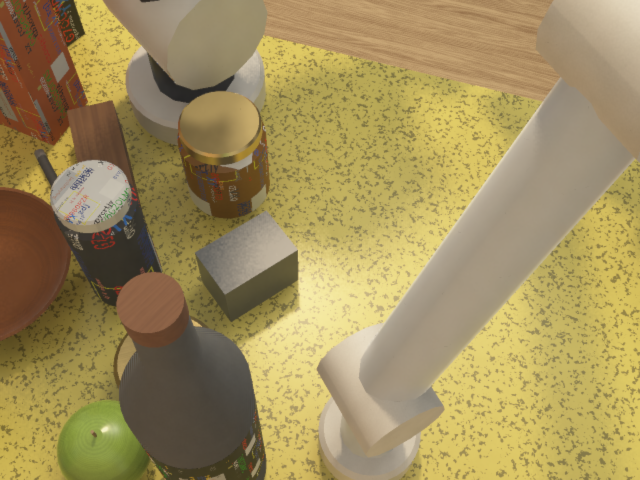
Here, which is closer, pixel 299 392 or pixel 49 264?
pixel 299 392

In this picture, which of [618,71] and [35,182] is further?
[35,182]

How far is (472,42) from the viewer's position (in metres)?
1.772

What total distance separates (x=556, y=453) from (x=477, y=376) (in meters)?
0.085

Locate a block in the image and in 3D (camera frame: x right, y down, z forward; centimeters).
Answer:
(248, 265), at (-5.8, 2.1, 63.4)

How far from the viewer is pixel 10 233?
2.299ft

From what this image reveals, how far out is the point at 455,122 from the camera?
0.779 meters

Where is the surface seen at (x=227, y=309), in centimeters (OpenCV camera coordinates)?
(-7.7, 5.8, 64.8)

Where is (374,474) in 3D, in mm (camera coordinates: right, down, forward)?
(40, 173, 572)

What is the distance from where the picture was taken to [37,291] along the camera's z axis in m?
0.675

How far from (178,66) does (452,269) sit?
14.09 inches

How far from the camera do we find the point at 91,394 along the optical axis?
63.5 cm

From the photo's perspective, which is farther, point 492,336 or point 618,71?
point 492,336

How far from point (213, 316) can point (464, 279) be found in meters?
0.329

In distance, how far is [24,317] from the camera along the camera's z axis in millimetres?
655

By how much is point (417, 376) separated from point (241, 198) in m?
0.292

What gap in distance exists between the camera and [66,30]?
0.805 m

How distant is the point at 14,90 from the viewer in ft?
2.287
